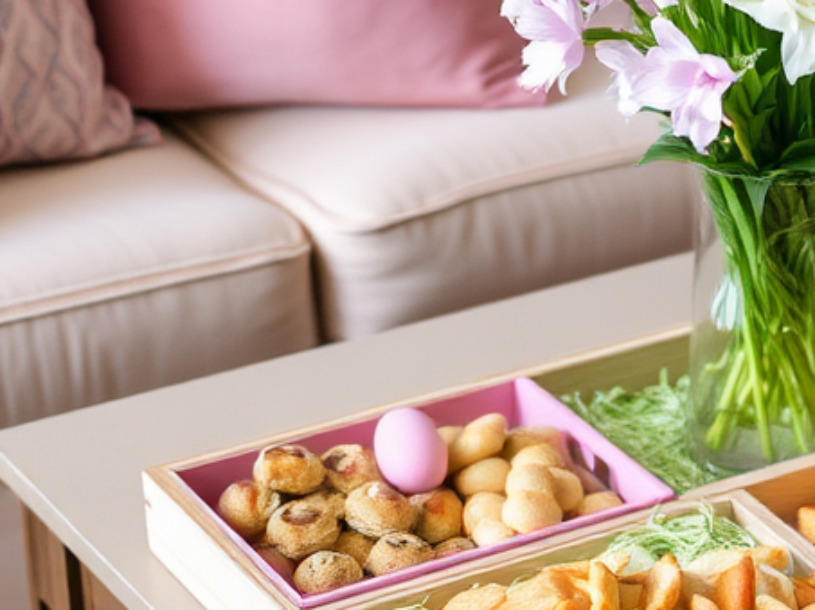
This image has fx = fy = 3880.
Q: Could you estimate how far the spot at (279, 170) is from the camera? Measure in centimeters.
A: 317 cm
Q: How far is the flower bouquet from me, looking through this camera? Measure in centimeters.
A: 244 cm
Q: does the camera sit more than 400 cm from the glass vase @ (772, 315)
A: No
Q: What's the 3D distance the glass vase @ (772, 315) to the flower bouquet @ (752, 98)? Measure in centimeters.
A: 16 cm
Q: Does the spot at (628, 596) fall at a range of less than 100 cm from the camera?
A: No
